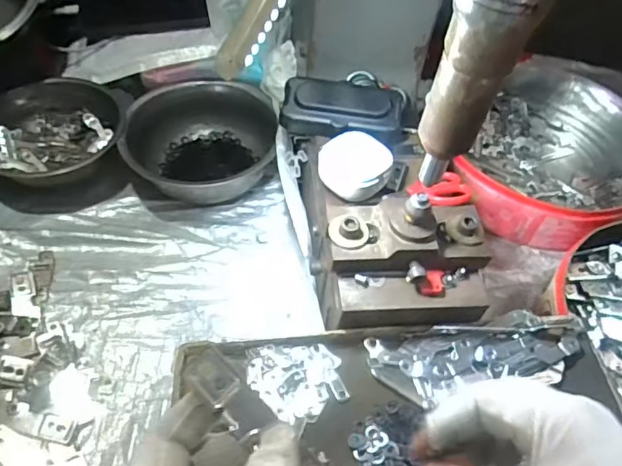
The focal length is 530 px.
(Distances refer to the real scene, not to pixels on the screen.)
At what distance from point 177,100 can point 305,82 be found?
8.31 inches

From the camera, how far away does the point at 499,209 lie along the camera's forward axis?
0.536 m

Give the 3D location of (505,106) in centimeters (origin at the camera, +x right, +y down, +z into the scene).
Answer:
(24.8, -16.3, 67.4)

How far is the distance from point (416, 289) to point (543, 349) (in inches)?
4.13

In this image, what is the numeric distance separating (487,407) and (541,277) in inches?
12.78

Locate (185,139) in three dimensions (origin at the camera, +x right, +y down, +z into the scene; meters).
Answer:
(-0.142, -0.106, 0.598)

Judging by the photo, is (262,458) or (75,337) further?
(75,337)

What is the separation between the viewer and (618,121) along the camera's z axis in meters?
0.634

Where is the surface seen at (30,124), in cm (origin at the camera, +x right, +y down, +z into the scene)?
(-30.2, -11.7, 56.8)

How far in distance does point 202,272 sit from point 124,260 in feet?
0.247

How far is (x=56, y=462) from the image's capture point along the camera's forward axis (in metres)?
0.383

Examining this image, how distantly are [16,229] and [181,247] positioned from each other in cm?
15.5

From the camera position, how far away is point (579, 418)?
22.7 cm

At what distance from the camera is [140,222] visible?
0.524 m

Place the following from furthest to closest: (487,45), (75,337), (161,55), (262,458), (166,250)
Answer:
(161,55) > (166,250) > (75,337) > (487,45) > (262,458)

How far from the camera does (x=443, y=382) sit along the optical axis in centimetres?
37.2

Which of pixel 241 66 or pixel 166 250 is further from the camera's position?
pixel 241 66

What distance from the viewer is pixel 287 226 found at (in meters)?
0.542

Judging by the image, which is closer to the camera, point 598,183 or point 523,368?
point 523,368

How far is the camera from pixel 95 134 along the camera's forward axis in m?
0.559

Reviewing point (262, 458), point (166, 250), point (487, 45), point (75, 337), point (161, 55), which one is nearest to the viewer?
point (262, 458)

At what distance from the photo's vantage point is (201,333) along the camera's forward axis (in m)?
0.457

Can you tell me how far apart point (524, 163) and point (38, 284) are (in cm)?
53.9
